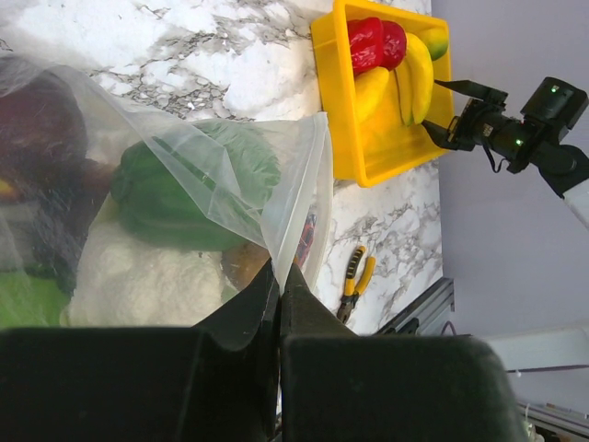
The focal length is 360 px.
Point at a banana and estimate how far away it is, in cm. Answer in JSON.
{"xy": [418, 59], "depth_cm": 59.9}
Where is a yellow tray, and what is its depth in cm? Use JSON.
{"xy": [408, 147], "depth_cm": 69.5}
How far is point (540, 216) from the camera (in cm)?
76.4
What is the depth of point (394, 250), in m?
0.702
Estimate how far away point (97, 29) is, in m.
0.299
